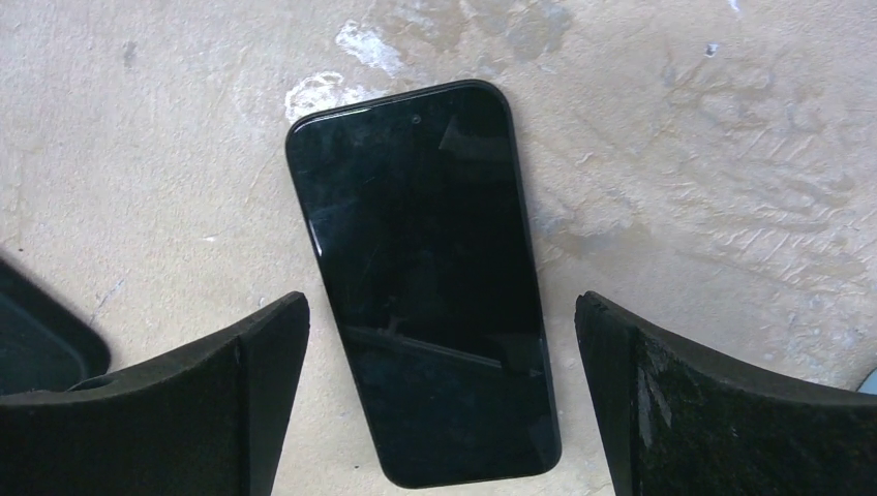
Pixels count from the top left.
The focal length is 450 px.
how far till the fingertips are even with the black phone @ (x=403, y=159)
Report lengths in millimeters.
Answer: around 28 millimeters
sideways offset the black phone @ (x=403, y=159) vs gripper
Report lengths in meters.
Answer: 0.012 meters to the left
